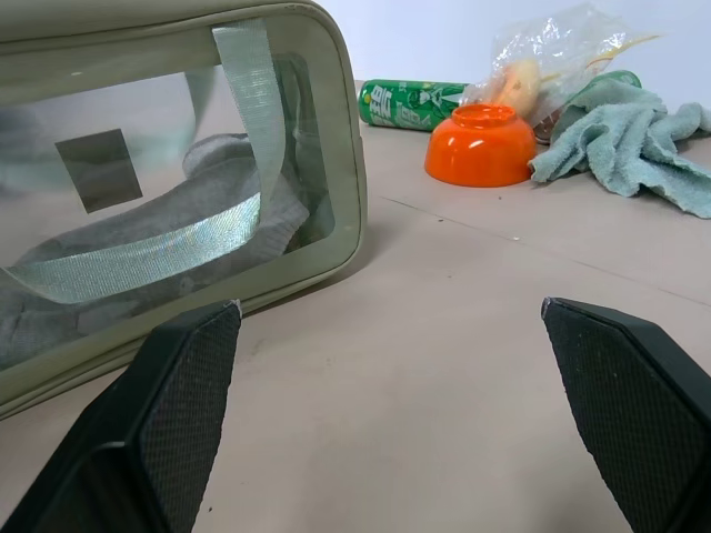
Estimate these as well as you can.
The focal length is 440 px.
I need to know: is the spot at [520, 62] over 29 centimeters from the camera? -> yes
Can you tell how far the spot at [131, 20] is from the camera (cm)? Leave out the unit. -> 16.7
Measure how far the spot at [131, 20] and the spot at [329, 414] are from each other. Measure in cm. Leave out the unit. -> 18.1
